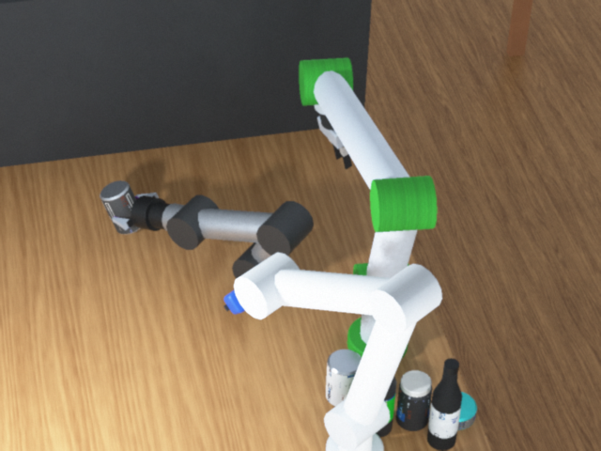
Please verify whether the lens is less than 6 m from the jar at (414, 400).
yep
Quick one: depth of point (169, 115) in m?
3.64
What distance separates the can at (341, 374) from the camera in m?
3.00
